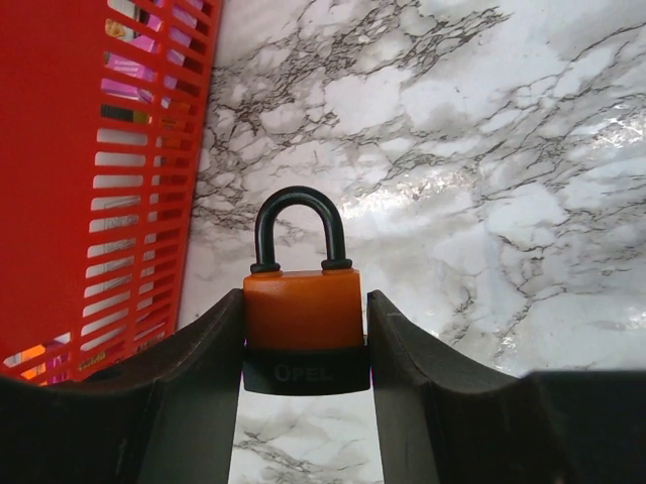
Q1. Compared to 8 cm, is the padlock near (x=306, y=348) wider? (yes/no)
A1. No.

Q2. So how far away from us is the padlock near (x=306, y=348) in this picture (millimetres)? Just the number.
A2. 134

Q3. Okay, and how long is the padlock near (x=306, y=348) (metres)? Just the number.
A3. 0.070

